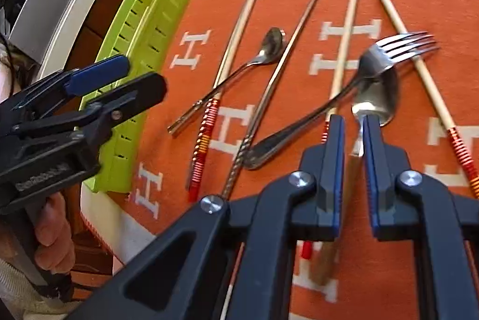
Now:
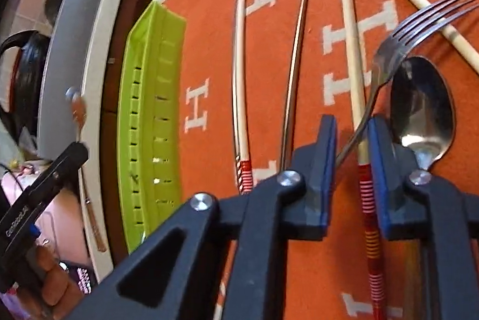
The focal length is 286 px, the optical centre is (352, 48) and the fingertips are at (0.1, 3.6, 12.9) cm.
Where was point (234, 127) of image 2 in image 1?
[218, 72]
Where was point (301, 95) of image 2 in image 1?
[291, 62]
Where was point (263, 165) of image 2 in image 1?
[241, 106]
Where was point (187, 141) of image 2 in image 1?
[170, 74]
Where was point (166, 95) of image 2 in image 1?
[165, 30]
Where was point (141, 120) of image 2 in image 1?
[135, 44]
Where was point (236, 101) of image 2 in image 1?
[228, 53]
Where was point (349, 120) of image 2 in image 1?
[326, 89]
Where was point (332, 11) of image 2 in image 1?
[335, 13]
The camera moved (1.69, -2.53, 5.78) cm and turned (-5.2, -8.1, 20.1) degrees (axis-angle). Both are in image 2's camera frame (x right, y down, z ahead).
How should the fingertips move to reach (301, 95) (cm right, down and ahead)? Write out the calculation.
In image 1: (291, 62)
Lens distortion: small
With the camera's turn undone = (291, 62) rotated by (5.2, 8.1, -20.1) degrees = (335, 49)
Disparity in y = 49 − 95 = -46 px
Pixels from centre = 49 − 48 = 1 px
Depth = (focal length × move down − pixels from centre × move ahead) ÷ disparity = (286 × (-2.53) − 1 × 5.78) ÷ (-46) = (-723.58 − 5.78) ÷ (-46) = -729.36 ÷ (-46) = 15.9 cm
Right of the camera = (x − centre x) × depth ÷ focal length = (301 − 352) × 15.9 ÷ 286 = -2.8 cm
Down from the camera = (y − centre y) × depth ÷ focal length = (95 − 48) × 15.9 ÷ 286 = 2.6 cm
From the fingertips = (right, down, depth) − fingertips = (-2.8, 2.6, 15.9) − (0.1, 3.6, 12.9) = (-2.9, -1.0, 3.0) cm
Is that point where the fingertips would close? no
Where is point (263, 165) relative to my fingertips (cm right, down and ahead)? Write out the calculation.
In image 1: (241, 106)
Lens distortion: large, but it mostly cancels out here
With the camera's turn undone = (241, 106) rotated by (5.2, 8.1, -20.1) degrees = (307, 104)
Disparity in y = 104 − 165 = -61 px
Pixels from centre = 104 − 48 = 56 px
Depth = (focal length × move down − pixels from centre × move ahead) ÷ disparity = (286 × (-2.53) − 56 × 5.78) ÷ (-61) = (-723.58 − 323.68) ÷ (-61) = -1047.26 ÷ (-61) = 17.2 cm
Right of the camera ≈ -5.9 cm
Down from the camera ≈ 7.7 cm
From the fingertips = (right, down, depth) − fingertips = (-5.9, 7.7, 17.2) − (0.1, 3.6, 12.9) = (-6.0, 4.1, 4.3) cm
Is that point where the fingertips would close? no
